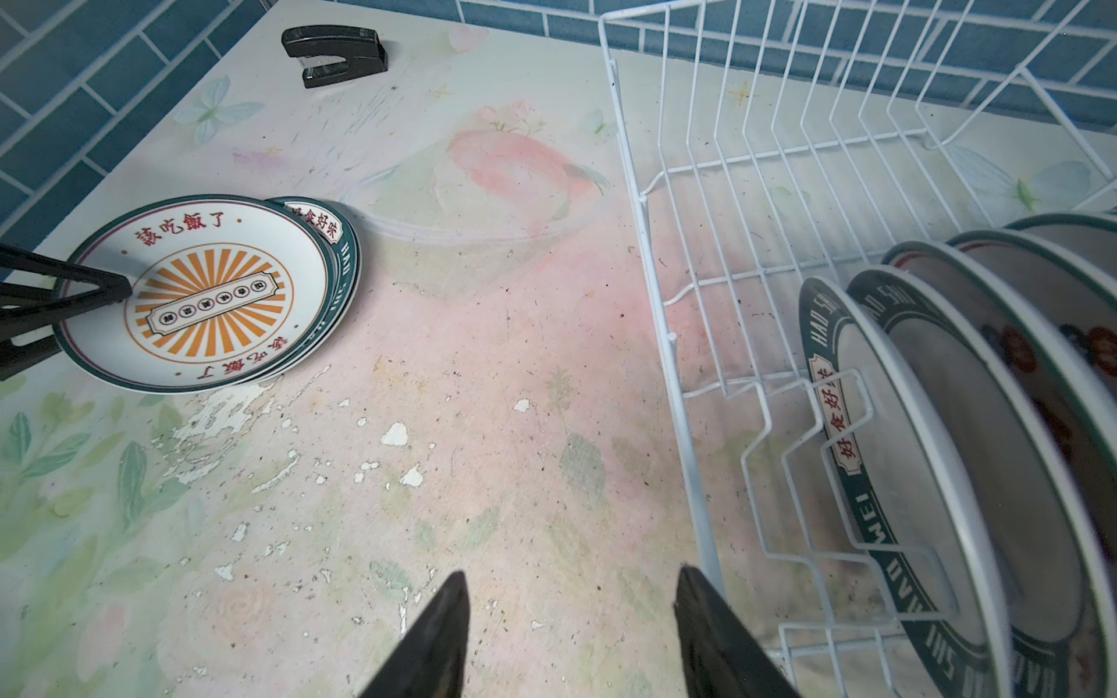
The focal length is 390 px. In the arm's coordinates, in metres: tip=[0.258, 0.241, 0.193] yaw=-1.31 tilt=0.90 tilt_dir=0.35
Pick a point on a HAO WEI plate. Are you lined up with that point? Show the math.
HAO WEI plate: pixel (227, 267)
Where the gripper would land if lowered vertically: (594, 569)
Offset right in the image ≈ -0.314 m
Offset up in the image ≈ 0.226 m
Image right, in the arm's axes = (cos(yaw), sin(yaw)) = (cos(-1.31), sin(-1.31)) = (0.258, -0.966)
Image up, in the arm's axes = (-sin(yaw), cos(yaw)) = (0.966, 0.258)
Move = offset right × image right + offset up × image up = -0.314 × (0.258, -0.966) + 0.226 × (0.966, 0.258) = (0.137, 0.362) m
Goal = tip + move = (0.258, 0.241) + (0.137, 0.362) = (0.395, 0.603) m
Length of the move = √(0.137² + 0.362²) = 0.387 m
Lined up (within 0.02 m)? 0.387 ≥ 0.02, so no
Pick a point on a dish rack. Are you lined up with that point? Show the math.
Dish rack: pixel (789, 141)
Where the gripper would land if lowered vertically: (594, 569)
Offset right in the image ≈ 0.199 m
Offset up in the image ≈ 0.344 m
Image right, in the arm's axes = (cos(yaw), sin(yaw)) = (cos(-1.31), sin(-1.31)) = (0.258, -0.966)
Image up, in the arm's axes = (-sin(yaw), cos(yaw)) = (0.966, 0.258)
Move = offset right × image right + offset up × image up = 0.199 × (0.258, -0.966) + 0.344 × (0.966, 0.258) = (0.384, -0.103) m
Goal = tip + move = (0.258, 0.241) + (0.384, -0.103) = (0.642, 0.138) m
Length of the move = √(0.384² + (-0.103)²) = 0.398 m
Lined up (within 0.02 m)? 0.398 ≥ 0.02, so no
